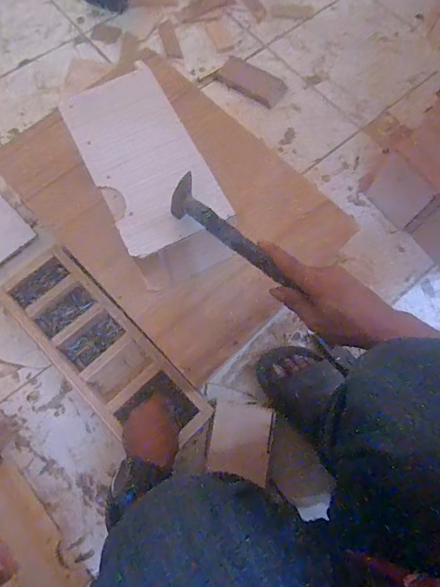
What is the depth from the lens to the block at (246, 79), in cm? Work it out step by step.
Edge pixels: (222, 66), (282, 98)
Real size parallel to the image plane ≈ 15.0 cm
Size in the image = √((282 − 222)² + (98 − 66)²) = 68 px
Focal length ≈ 370 px
Distance = focal length × real size / size in the image = 370 × 15.0 / 68 = 81.6 cm
